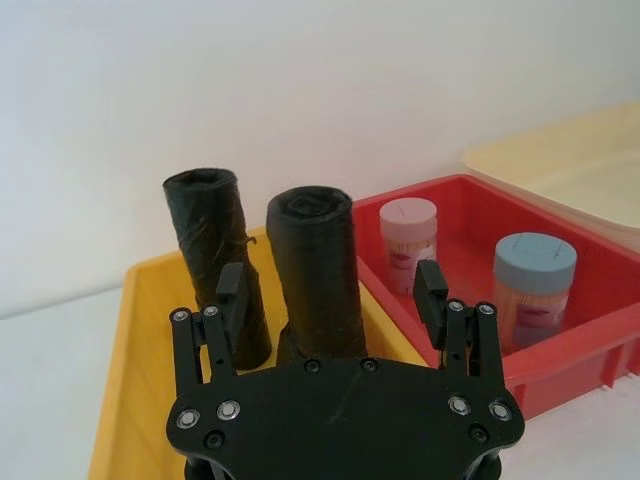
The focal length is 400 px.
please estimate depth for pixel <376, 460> Maybe 9.3cm.
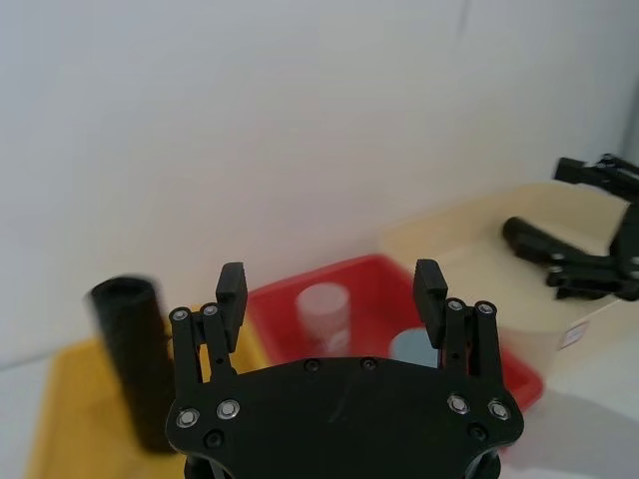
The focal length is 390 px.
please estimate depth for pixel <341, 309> Maybe 36.1cm.
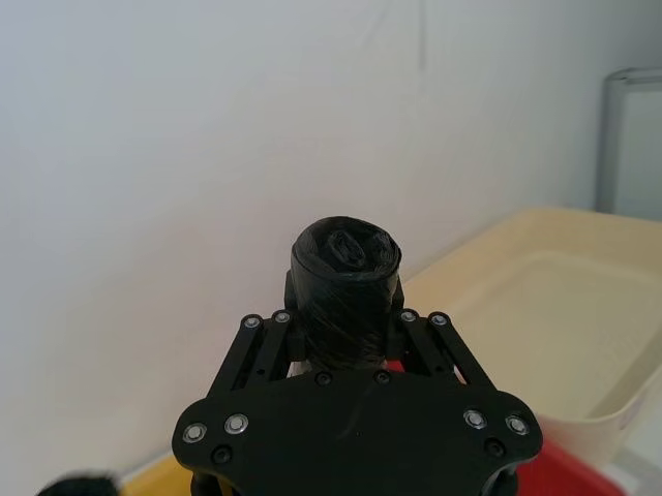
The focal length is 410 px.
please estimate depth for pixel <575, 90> Maybe 62.8cm.
